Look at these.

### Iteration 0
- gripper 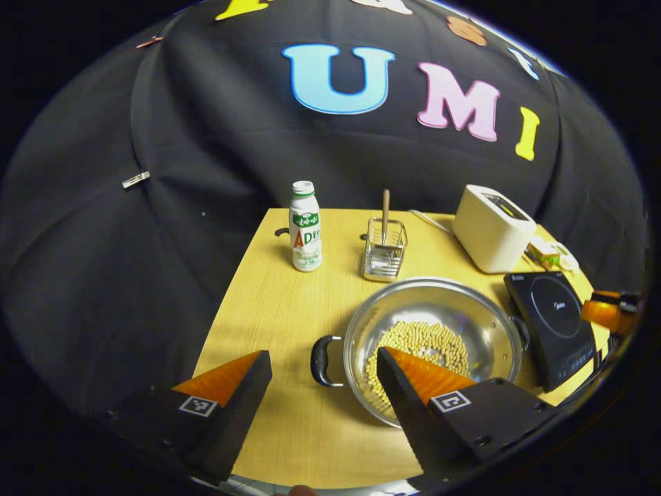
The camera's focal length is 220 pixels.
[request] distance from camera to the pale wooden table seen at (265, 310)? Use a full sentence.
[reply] The camera is separated from the pale wooden table seen at (265, 310) by 14 in.
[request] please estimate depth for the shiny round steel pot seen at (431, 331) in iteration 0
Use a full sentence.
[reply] Looking through the camera, the shiny round steel pot seen at (431, 331) in iteration 0 is about 12 in away.
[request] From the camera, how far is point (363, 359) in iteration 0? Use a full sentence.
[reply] The scene depth at point (363, 359) in iteration 0 is 10 in.

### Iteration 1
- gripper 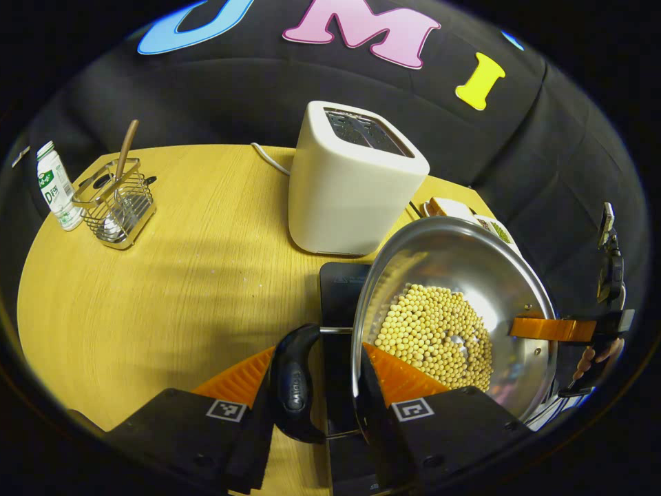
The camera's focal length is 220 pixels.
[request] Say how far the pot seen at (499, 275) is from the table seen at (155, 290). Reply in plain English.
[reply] Straight-line distance, the pot seen at (499, 275) to the table seen at (155, 290): 16 in.
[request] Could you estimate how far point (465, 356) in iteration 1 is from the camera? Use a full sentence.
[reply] The camera sees point (465, 356) in iteration 1 at a depth of 7 in.
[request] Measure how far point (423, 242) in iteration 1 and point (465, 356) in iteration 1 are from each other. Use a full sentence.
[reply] Measured point to point, point (423, 242) in iteration 1 and point (465, 356) in iteration 1 are 6 in apart.
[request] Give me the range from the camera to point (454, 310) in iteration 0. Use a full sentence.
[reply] The distance between the camera and point (454, 310) in iteration 0 comes out to 12 in.
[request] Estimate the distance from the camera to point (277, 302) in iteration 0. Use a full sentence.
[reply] Point (277, 302) in iteration 0 sits 14 in from the camera.
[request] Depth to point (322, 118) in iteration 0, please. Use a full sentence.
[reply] Seen from the camera, point (322, 118) in iteration 0 lies at a depth of 21 in.
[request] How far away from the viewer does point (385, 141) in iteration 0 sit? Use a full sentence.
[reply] The camera is separated from point (385, 141) in iteration 0 by 24 in.
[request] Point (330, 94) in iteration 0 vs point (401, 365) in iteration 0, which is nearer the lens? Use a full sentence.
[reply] Of point (330, 94) in iteration 0 and point (401, 365) in iteration 0, the shallower in depth is point (401, 365) in iteration 0.
